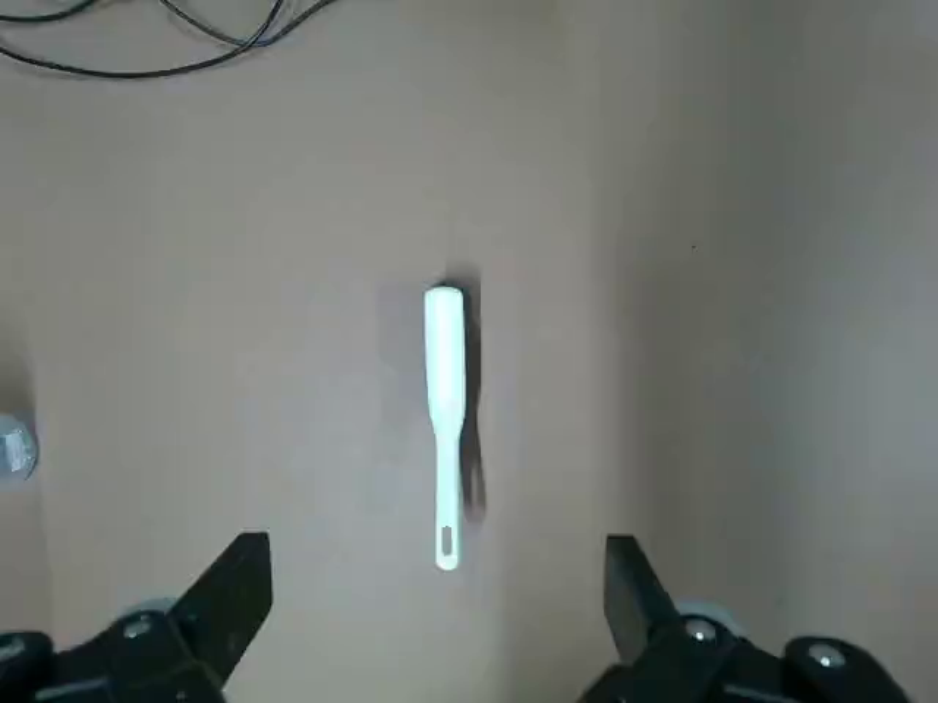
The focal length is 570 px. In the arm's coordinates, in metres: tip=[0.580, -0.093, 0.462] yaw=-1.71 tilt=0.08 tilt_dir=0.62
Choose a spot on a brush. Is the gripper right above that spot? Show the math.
Brush: at (444, 425)
Going straight down, the gripper lands at: (496, 378)
Error right in the picture ≈ -0.049 m
Error up in the picture ≈ -0.042 m
Picture right, in the arm's axes = (cos(yaw), sin(yaw)) = (cos(-1.71), sin(-1.71)) = (-0.139, -0.990)
Picture up, in the arm's axes = (-sin(yaw), cos(yaw)) = (0.990, -0.139)
Move = error right * picture right + error up * picture up = -0.049 * (-0.139, -0.990) + (-0.042) * (0.990, -0.139) = (-0.035, 0.054) m
Target = tip + move = (0.580, -0.093) + (-0.035, 0.054) = (0.545, -0.039) m
Distance to move = sqrt((-0.035)^2 + 0.054^2) = 0.064 m
Lined up (within 0.02 m)? 0.064 >= 0.02, so no
